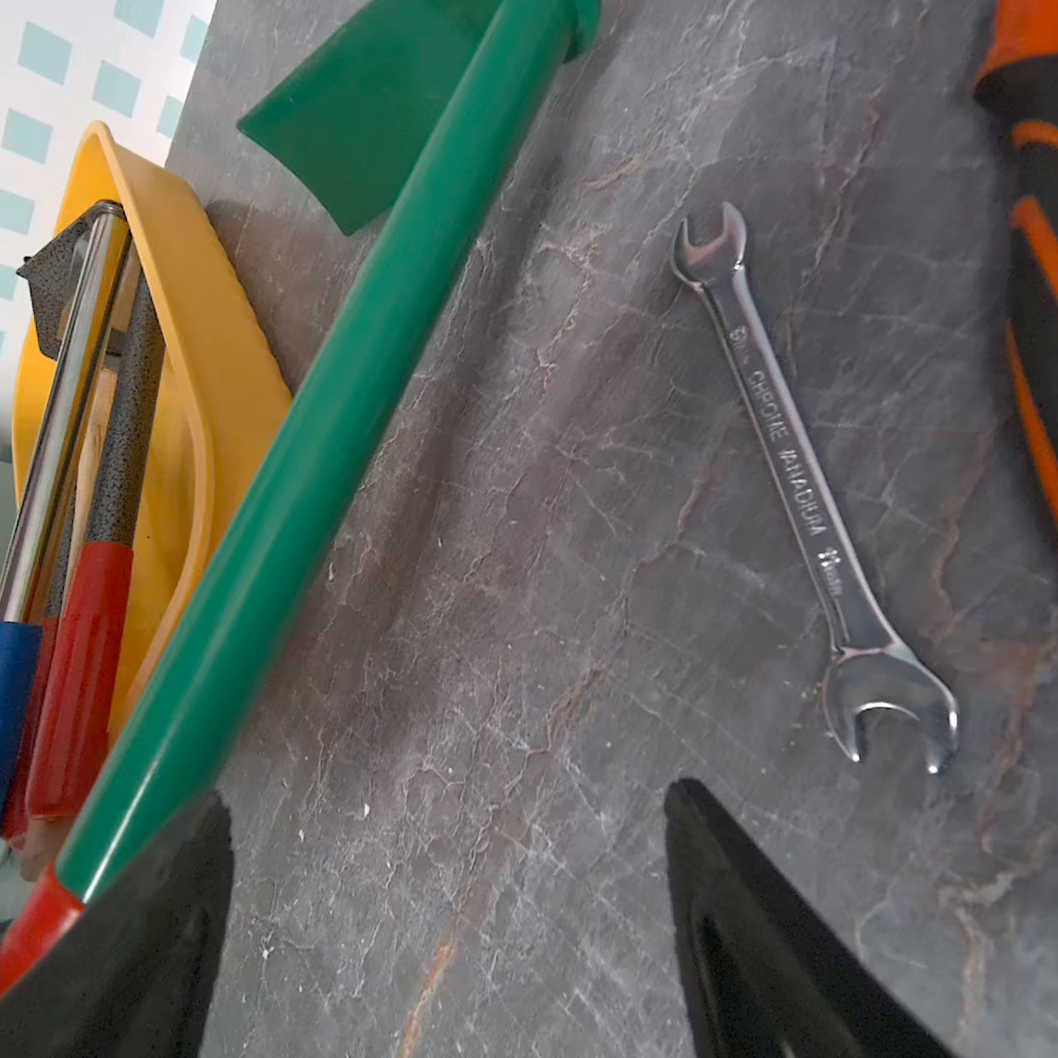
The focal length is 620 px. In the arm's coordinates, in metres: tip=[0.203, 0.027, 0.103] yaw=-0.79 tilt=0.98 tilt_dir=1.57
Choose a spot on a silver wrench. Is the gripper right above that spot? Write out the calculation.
Silver wrench: at (808, 496)
Going straight down, the gripper lands at: (719, 741)
Offset right in the image ≈ 0.027 m
Offset up in the image ≈ 0.057 m
Image right, in the arm's axes = (cos(yaw), sin(yaw)) = (cos(-0.79), sin(-0.79)) = (0.704, -0.710)
Image up, in the arm's axes = (-sin(yaw), cos(yaw)) = (0.710, 0.704)
Move = offset right × image right + offset up × image up = 0.027 × (0.704, -0.710) + 0.057 × (0.710, 0.704) = (0.059, 0.021) m
New position = tip + move = (0.203, 0.027) + (0.059, 0.021) = (0.262, 0.048) m
Length of the move = √(0.059² + 0.021²) = 0.063 m
Lined up (within 0.02 m)? 0.063 ≥ 0.02, so no
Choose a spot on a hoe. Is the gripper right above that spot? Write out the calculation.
Hoe: at (338, 408)
Going straight down, the gripper lands at: (719, 741)
Offset right in the image ≈ -0.044 m
Offset up in the image ≈ 0.073 m
Image right, in the arm's axes = (cos(yaw), sin(yaw)) = (cos(-0.79), sin(-0.79)) = (0.704, -0.710)
Image up, in the arm's axes = (-sin(yaw), cos(yaw)) = (0.710, 0.704)
Move = offset right × image right + offset up × image up = -0.044 × (0.704, -0.710) + 0.073 × (0.710, 0.704) = (0.021, 0.083) m
New position = tip + move = (0.203, 0.027) + (0.021, 0.083) = (0.224, 0.110) m
Length of the move = √(0.021² + 0.083²) = 0.086 m
Lined up (within 0.02 m)? 0.086 ≥ 0.02, so no
